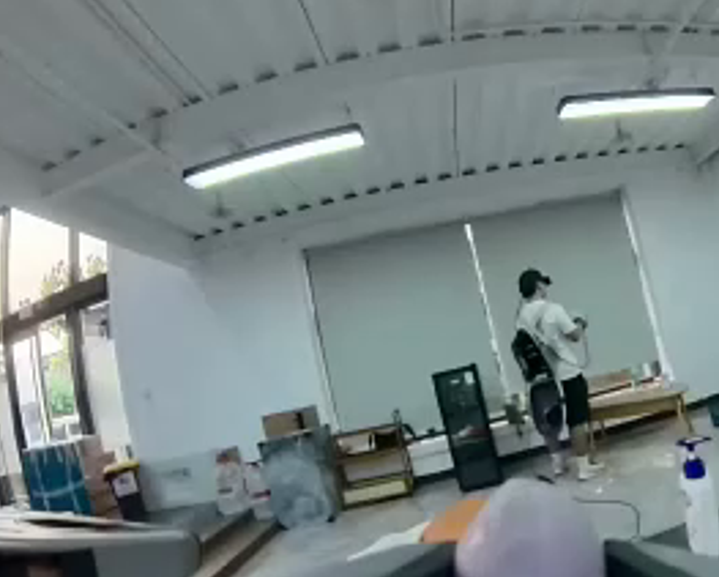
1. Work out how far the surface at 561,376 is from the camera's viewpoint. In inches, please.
100.8 in
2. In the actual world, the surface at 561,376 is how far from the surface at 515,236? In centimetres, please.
174.0 cm
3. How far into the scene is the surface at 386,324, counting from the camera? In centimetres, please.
400.0 cm
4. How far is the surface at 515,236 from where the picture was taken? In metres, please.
3.864 m
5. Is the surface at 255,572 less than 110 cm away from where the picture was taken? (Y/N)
N
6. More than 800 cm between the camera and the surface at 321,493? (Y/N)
N
